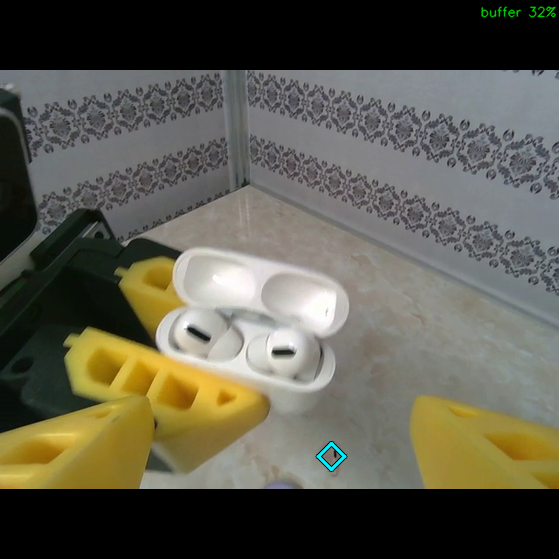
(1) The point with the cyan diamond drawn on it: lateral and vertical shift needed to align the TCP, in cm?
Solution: 6 cm right, then 26 cm down
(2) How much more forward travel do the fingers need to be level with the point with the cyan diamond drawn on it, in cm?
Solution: 18 cm
